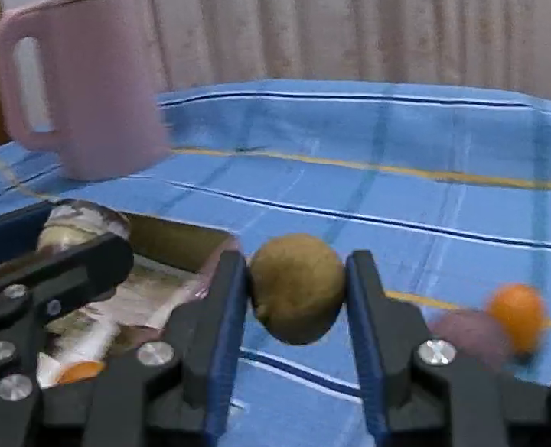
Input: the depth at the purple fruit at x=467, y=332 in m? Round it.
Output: 0.19 m.
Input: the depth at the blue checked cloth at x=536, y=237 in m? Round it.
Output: 0.31 m.
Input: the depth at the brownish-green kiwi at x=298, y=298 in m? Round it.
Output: 0.11 m.
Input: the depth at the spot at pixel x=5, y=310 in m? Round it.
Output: 0.11 m.
